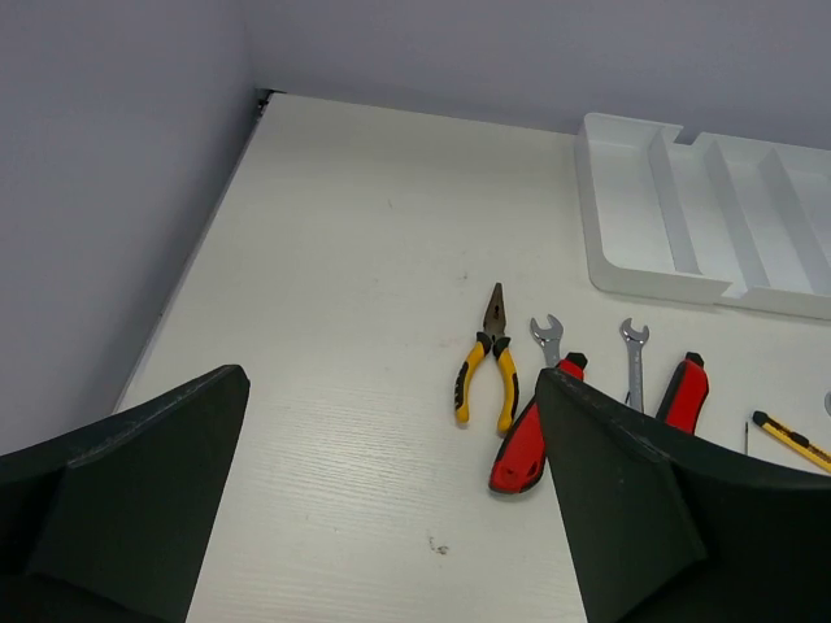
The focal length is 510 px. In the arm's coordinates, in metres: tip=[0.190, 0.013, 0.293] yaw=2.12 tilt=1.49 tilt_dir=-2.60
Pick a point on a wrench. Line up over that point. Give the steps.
Wrench: at (636, 338)
Where the gripper would land: (377, 557)
Error right in the picture ≈ 0.254 m
Error up in the picture ≈ 0.206 m
Picture right, in the arm's axes = (cos(yaw), sin(yaw)) = (cos(2.12), sin(2.12)) = (-0.522, 0.853)
Picture up, in the arm's axes = (-sin(yaw), cos(yaw)) = (-0.853, -0.522)
Move = error right * picture right + error up * picture up = 0.254 * (-0.522, 0.853) + 0.206 * (-0.853, -0.522) = (-0.308, 0.109) m
Goal = tip + move = (0.190, 0.013) + (-0.308, 0.109) = (-0.118, 0.122) m
Distance to move = sqrt((-0.308)^2 + 0.109^2) = 0.327 m
Lined up before the move (within 0.02 m)? 0.327 >= 0.02, so no
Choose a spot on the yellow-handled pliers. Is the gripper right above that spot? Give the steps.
Yellow-handled pliers: at (491, 338)
Where the gripper would land: (377, 557)
Error right in the picture ≈ 0.102 m
Error up in the picture ≈ 0.195 m
Picture right, in the arm's axes = (cos(yaw), sin(yaw)) = (cos(2.12), sin(2.12)) = (-0.522, 0.853)
Picture up, in the arm's axes = (-sin(yaw), cos(yaw)) = (-0.853, -0.522)
Move = error right * picture right + error up * picture up = 0.102 * (-0.522, 0.853) + 0.195 * (-0.853, -0.522) = (-0.220, -0.015) m
Goal = tip + move = (0.190, 0.013) + (-0.220, -0.015) = (-0.030, -0.002) m
Distance to move = sqrt((-0.220)^2 + (-0.015)^2) = 0.221 m
Lined up (within 0.02 m)? 0.221 >= 0.02, so no
